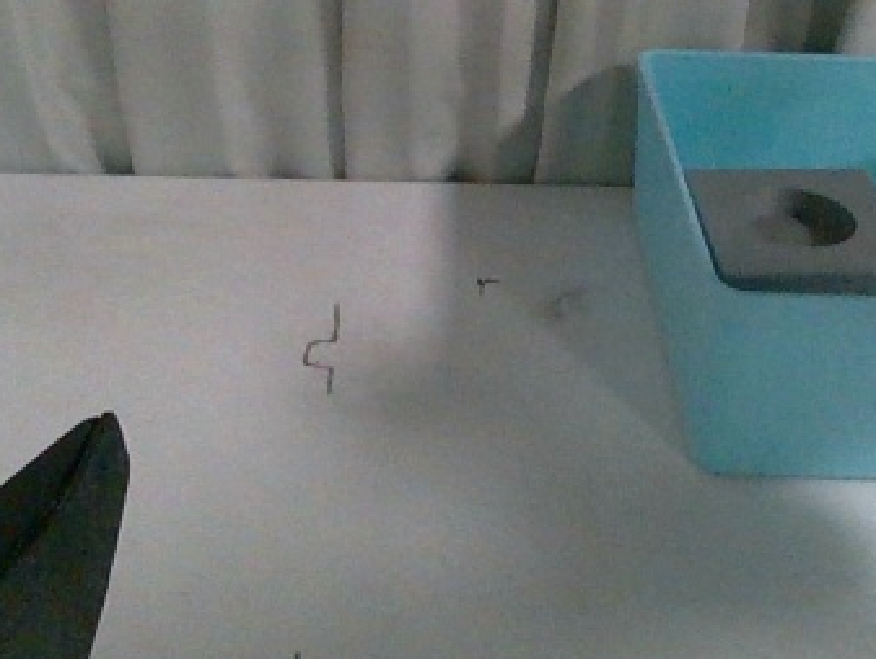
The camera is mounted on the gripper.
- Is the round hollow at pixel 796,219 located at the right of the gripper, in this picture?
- yes
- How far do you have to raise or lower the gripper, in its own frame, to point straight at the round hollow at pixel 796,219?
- down 182 millimeters
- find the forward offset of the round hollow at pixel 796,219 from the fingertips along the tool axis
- 348 millimeters
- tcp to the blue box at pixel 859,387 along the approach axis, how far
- 241 millimeters
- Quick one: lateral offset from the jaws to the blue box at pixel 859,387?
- right 162 millimeters
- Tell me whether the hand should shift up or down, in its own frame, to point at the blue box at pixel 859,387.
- down
